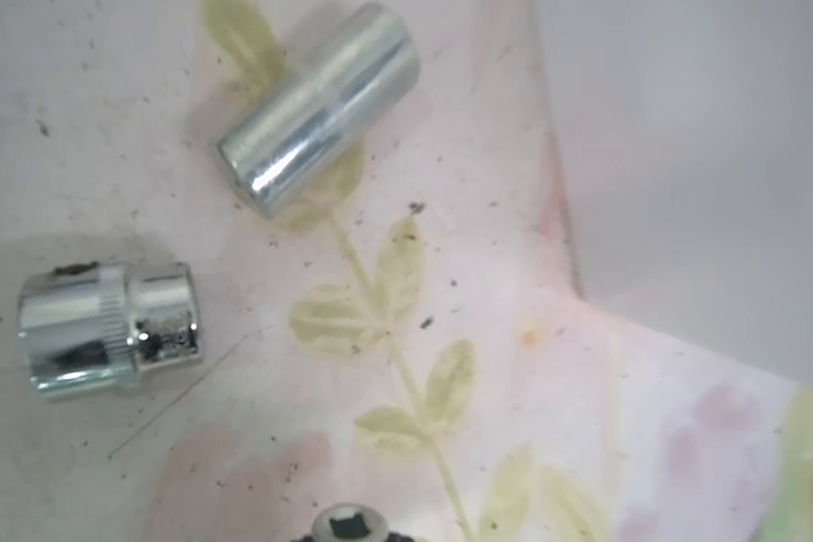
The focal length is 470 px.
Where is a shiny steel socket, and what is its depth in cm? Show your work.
Pixel: (359, 73)
Opposite edges: (237, 188), (406, 27)
Size in pixels = √((406 − 237)² + (188 − 27)²) = 233 px
Real size ≈ 5.1 cm
Distance from the camera = focal length × real size / size in pixels = 470 × 5.1 / 233 = 10.3 cm
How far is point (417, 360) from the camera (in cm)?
12.8
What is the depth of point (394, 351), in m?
0.126
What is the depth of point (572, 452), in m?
0.145
